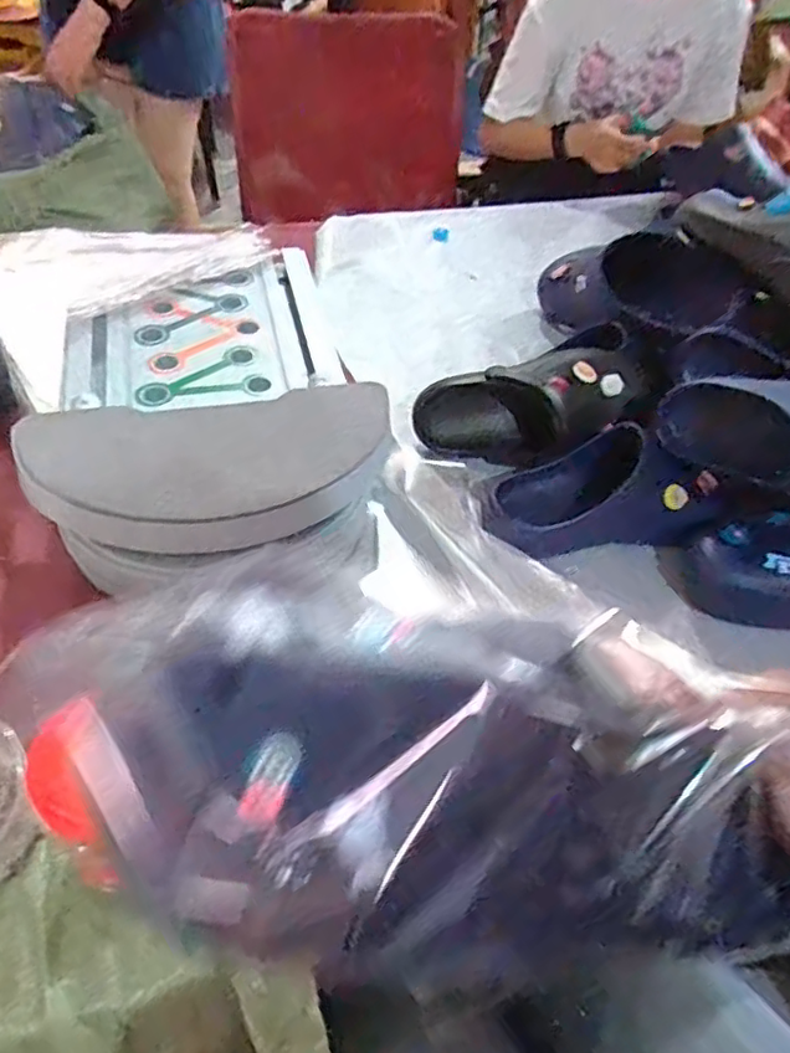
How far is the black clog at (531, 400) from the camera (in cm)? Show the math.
Endpoints: (418, 441), (648, 380)
Real size ≈ 25.0 cm
Size in the image = sqrt((648 - 418)^2 + (441 - 380)^2) = 238 px
Focal length ≈ 720 px
Depth = focal length * real size / size in the image = 720 * 25.0 / 238 = 75.6 cm
